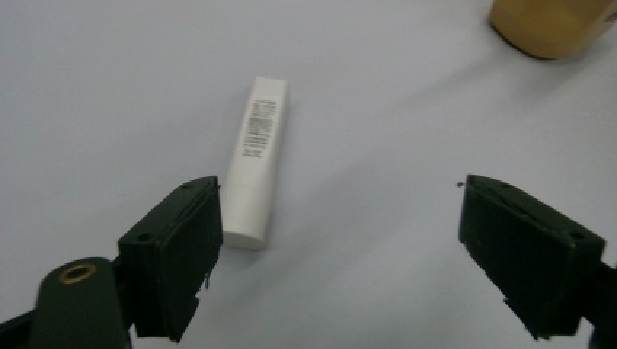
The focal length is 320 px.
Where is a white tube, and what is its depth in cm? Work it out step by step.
Pixel: (248, 188)
Edges: (233, 160), (275, 166)
Size in the image = √((275 - 233)² + (166 - 160)²) = 42 px
True size ≈ 1.9 cm
Depth = focal length · true size / size in the image = 320 · 1.9 / 42 = 14.5 cm
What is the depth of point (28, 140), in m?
0.169
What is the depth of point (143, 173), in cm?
16.3
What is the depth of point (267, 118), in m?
0.158
